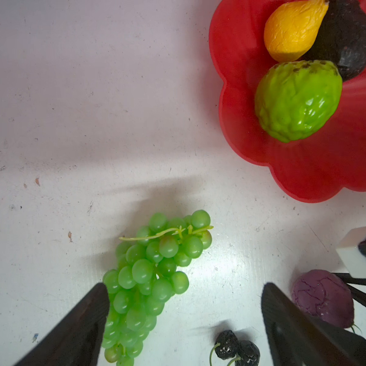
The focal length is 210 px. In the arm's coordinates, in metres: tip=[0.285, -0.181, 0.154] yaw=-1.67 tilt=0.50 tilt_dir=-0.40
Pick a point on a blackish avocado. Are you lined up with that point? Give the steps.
Blackish avocado: pixel (349, 41)
Spot straight below the gripper: (165, 244)
Error right in the image ≈ 0.183 m
Error up in the image ≈ 0.181 m
Image right, in the arm's axes = (cos(yaw), sin(yaw)) = (cos(-1.67), sin(-1.67)) = (-0.099, -0.995)
Image up, in the arm's axes = (-sin(yaw), cos(yaw)) = (0.995, -0.099)
Move = error right · image right + error up · image up = 0.183 · (-0.099, -0.995) + 0.181 · (0.995, -0.099) = (0.162, -0.200) m
Target = tip + move = (0.285, -0.181) + (0.162, -0.200) = (0.447, -0.381) m
Distance to move = √(0.162² + (-0.200)²) = 0.257 m
Lined up (within 0.02 m)? 0.257 ≥ 0.02, so no
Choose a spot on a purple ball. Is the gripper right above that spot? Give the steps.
Purple ball: pixel (322, 296)
Spot straight below the gripper: (165, 244)
Error right in the image ≈ 0.171 m
Error up in the image ≈ -0.066 m
Image right, in the arm's axes = (cos(yaw), sin(yaw)) = (cos(-1.67), sin(-1.67)) = (-0.099, -0.995)
Image up, in the arm's axes = (-sin(yaw), cos(yaw)) = (0.995, -0.099)
Move = error right · image right + error up · image up = 0.171 · (-0.099, -0.995) + (-0.066) · (0.995, -0.099) = (-0.083, -0.164) m
Target = tip + move = (0.285, -0.181) + (-0.083, -0.164) = (0.202, -0.345) m
Distance to move = √((-0.083)² + (-0.164)²) = 0.184 m
Lined up (within 0.02 m)? 0.184 ≥ 0.02, so no
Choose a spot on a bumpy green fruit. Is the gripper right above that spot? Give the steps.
Bumpy green fruit: pixel (299, 101)
Spot straight below the gripper: (165, 244)
Error right in the image ≈ 0.119 m
Error up in the image ≈ 0.118 m
Image right, in the arm's axes = (cos(yaw), sin(yaw)) = (cos(-1.67), sin(-1.67)) = (-0.099, -0.995)
Image up, in the arm's axes = (-sin(yaw), cos(yaw)) = (0.995, -0.099)
Move = error right · image right + error up · image up = 0.119 · (-0.099, -0.995) + 0.118 · (0.995, -0.099) = (0.106, -0.130) m
Target = tip + move = (0.285, -0.181) + (0.106, -0.130) = (0.391, -0.311) m
Distance to move = √(0.106² + (-0.130)²) = 0.168 m
Lined up (within 0.02 m)? 0.168 ≥ 0.02, so no
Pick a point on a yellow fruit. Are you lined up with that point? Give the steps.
Yellow fruit: pixel (292, 31)
Spot straight below the gripper: (165, 244)
Error right in the image ≈ 0.130 m
Error up in the image ≈ 0.193 m
Image right, in the arm's axes = (cos(yaw), sin(yaw)) = (cos(-1.67), sin(-1.67)) = (-0.099, -0.995)
Image up, in the arm's axes = (-sin(yaw), cos(yaw)) = (0.995, -0.099)
Move = error right · image right + error up · image up = 0.130 · (-0.099, -0.995) + 0.193 · (0.995, -0.099) = (0.179, -0.148) m
Target = tip + move = (0.285, -0.181) + (0.179, -0.148) = (0.464, -0.329) m
Distance to move = √(0.179² + (-0.148)²) = 0.232 m
Lined up (within 0.02 m)? 0.232 ≥ 0.02, so no
